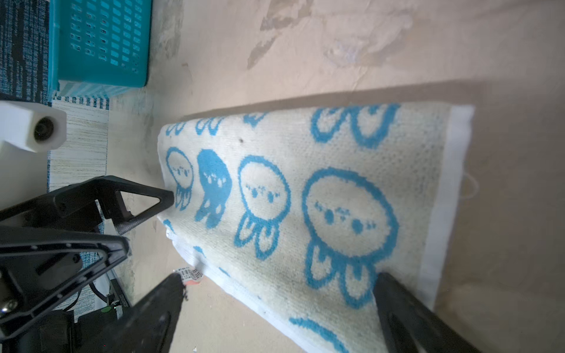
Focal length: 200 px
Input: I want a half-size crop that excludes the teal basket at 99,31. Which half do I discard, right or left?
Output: left
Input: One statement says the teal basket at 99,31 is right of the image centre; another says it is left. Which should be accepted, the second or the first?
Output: the second
